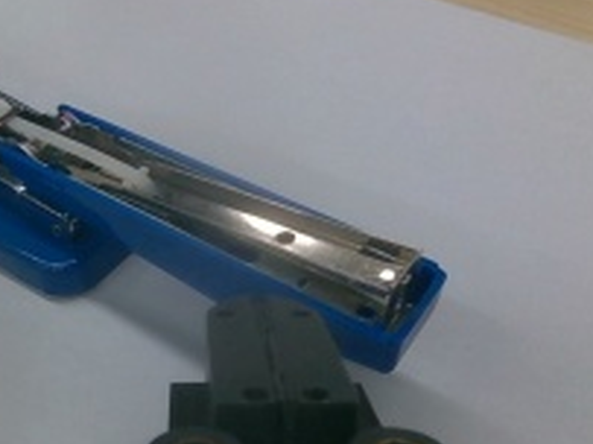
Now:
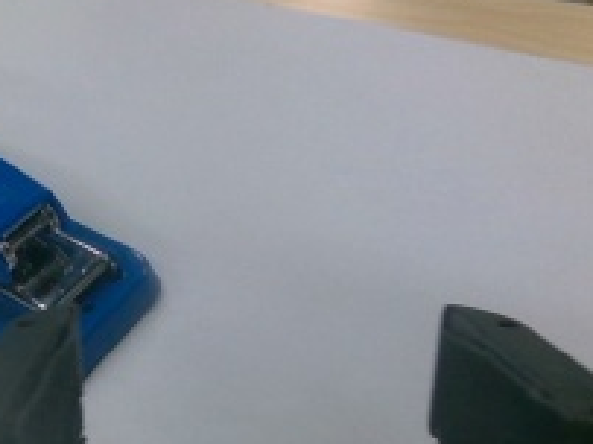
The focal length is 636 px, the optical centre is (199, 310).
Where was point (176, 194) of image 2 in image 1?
[191, 127]
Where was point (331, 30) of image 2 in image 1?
out of view
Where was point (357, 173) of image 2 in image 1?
[363, 123]
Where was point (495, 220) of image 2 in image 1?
[486, 175]
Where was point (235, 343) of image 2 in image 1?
hidden
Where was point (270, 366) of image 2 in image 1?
hidden
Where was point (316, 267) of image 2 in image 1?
[319, 203]
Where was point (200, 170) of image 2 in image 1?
[214, 107]
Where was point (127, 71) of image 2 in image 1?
[147, 8]
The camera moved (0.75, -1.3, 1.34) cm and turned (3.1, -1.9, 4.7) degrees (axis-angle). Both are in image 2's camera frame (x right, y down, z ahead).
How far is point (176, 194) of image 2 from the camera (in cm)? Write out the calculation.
Same point in image 1: (191, 127)
Lens distortion: small
Without the rotation = (191, 127) rotated by (-3.1, 1.9, -4.7) degrees = (199, 164)
Parallax in y = 164 − 194 = -30 px
Pixels from centre = 164 − 310 = -146 px
Depth = (focal length × move down − pixels from centre × move ahead) / parallax = (636 × (-1.3) − (-146) × 1.34) / (-30) = (-826.8 − (-195.64)) / (-30) = -631.16 / (-30) = 21.0 cm
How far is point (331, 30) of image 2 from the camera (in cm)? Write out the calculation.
Same point in image 1: out of view, so can't triangulate
Depth ≈ 27.8 cm
